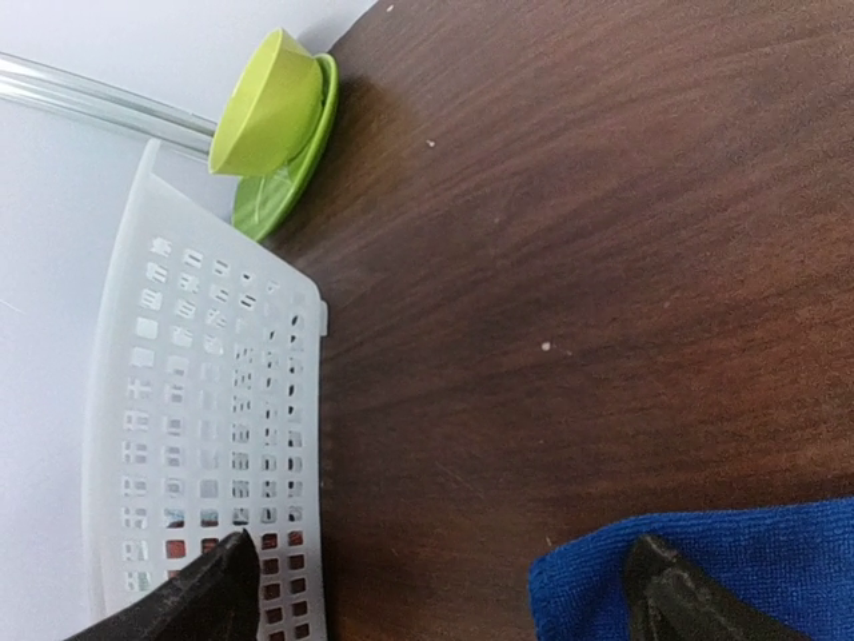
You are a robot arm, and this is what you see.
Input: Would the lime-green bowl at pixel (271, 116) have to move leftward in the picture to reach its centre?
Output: No
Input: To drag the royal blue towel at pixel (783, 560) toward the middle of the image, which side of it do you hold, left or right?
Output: Left
